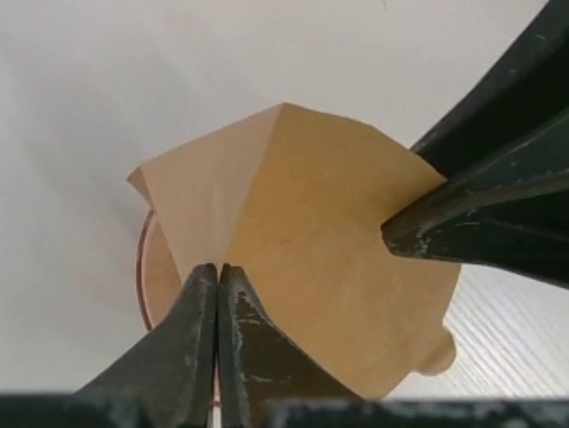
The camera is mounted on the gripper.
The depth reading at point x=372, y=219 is 18.3 cm.
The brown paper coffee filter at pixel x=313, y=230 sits 17.8 cm from the camera.
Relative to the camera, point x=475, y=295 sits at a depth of 48.3 cm.
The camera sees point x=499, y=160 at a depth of 14.8 cm.
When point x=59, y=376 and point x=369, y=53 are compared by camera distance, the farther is point x=369, y=53.
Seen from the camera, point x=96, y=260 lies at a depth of 45.0 cm.
